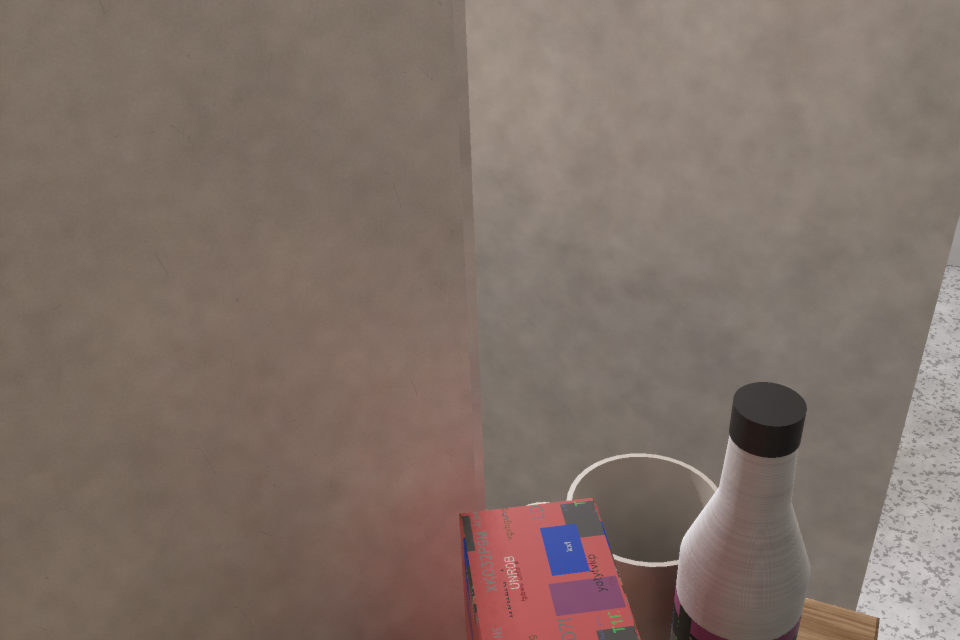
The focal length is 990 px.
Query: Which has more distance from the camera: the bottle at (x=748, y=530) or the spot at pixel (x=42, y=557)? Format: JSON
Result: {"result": "bottle at (x=748, y=530)"}
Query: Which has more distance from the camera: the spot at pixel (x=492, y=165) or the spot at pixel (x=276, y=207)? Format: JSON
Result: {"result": "spot at pixel (x=492, y=165)"}
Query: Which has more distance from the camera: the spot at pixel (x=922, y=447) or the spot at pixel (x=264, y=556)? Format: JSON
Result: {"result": "spot at pixel (x=922, y=447)"}
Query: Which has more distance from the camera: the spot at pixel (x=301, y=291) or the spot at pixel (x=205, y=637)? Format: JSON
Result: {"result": "spot at pixel (x=205, y=637)"}
